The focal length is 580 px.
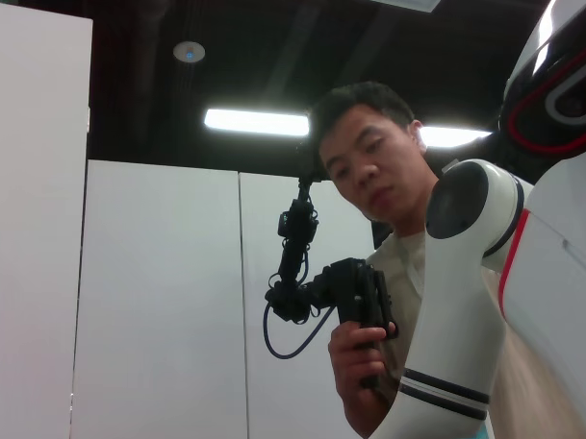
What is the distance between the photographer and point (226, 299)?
1.351 meters

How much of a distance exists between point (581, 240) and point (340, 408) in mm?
1080

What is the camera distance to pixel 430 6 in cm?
322.7

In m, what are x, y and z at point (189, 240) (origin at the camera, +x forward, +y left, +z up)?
(1.391, 0.248, -0.051)

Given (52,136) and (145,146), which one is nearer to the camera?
(52,136)

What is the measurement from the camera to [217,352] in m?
1.290

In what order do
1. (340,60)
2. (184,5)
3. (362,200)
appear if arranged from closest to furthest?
(362,200) → (184,5) → (340,60)

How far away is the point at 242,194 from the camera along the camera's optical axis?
1.494 metres

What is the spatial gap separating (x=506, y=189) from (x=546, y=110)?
0.561 feet

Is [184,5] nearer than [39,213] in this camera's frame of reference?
No

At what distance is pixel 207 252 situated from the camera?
139.2 centimetres

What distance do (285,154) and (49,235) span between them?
354.7cm

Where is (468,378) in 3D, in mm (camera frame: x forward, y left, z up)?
(466, -137, -125)

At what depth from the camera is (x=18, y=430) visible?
0.677 m

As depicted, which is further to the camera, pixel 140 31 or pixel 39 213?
pixel 140 31

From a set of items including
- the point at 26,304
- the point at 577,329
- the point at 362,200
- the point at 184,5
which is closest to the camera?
the point at 577,329

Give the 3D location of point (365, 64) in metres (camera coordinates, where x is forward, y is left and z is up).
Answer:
(3.721, -0.455, 0.980)

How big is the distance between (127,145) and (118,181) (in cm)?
289.1

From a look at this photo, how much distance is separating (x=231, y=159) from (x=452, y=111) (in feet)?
5.459

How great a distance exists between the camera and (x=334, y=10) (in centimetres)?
328.5

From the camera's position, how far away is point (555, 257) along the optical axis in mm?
345

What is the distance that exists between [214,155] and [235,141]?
0.783 ft

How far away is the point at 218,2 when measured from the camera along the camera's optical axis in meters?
3.171
